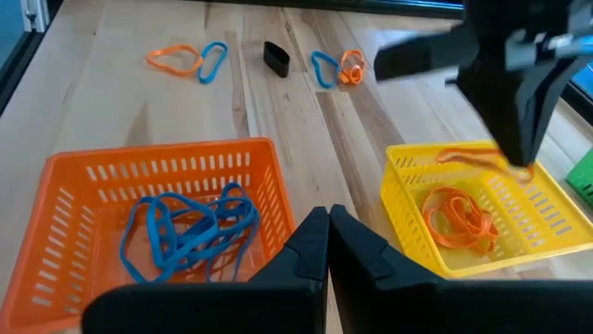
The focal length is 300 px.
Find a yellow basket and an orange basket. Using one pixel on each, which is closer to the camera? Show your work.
Yellow basket: pixel (544, 226), depth ≈ 26.7 cm
Orange basket: pixel (95, 181), depth ≈ 21.7 cm
Depths: 21.7 < 26.7
Closer: orange basket
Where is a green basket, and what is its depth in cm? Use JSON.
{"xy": [579, 179], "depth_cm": 33.7}
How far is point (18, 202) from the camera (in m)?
0.230
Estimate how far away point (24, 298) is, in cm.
15.1
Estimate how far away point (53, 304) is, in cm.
16.9
